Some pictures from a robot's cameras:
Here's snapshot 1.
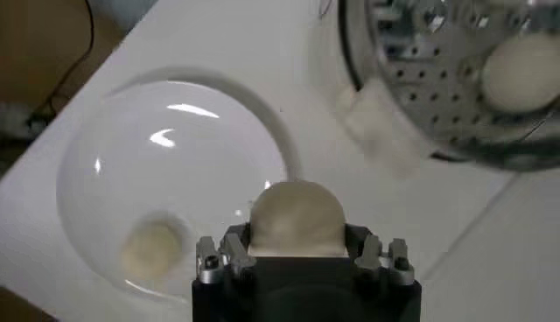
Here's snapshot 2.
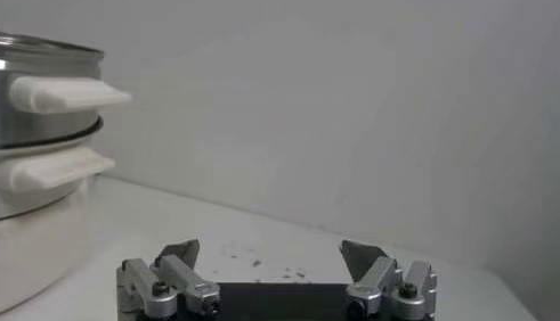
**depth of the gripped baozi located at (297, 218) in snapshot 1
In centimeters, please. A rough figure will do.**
22 cm.

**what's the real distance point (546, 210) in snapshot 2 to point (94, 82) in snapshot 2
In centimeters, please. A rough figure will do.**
57 cm.

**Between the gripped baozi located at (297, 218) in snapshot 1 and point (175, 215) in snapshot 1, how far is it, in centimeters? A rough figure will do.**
27 cm.

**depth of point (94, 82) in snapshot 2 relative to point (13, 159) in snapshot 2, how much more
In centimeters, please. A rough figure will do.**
4 cm.

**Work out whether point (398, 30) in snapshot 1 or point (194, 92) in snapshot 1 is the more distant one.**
Point (194, 92) in snapshot 1.

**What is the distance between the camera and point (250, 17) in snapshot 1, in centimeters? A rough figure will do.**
41 cm.

